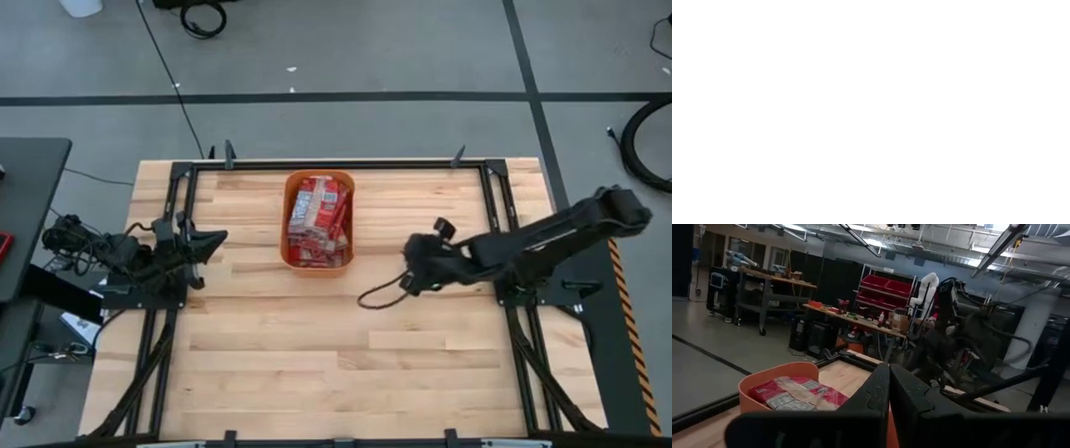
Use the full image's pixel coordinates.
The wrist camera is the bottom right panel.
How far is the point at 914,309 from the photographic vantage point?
2711mm

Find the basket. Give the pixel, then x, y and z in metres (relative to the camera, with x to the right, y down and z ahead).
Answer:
[766, 382], at (-0.210, 0.088, 0.396)

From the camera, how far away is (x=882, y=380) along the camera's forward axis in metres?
0.08

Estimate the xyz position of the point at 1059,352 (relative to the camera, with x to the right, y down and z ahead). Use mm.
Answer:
(563, 44, 599)

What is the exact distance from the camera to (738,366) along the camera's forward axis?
7.592ft

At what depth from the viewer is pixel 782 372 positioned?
416 millimetres

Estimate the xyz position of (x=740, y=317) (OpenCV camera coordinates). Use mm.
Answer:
(-2432, -385, 3669)

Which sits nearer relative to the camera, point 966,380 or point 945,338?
point 945,338

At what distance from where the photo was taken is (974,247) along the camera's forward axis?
3.98 m

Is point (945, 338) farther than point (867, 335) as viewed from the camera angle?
No

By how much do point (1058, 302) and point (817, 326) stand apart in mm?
4671

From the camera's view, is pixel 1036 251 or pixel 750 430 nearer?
pixel 750 430

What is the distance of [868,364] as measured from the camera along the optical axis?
91.6 cm

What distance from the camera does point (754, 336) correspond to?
3363 mm

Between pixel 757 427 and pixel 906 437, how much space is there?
54mm

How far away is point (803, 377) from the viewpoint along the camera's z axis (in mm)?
444

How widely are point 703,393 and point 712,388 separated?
9.0 centimetres

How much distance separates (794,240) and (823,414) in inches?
233.61
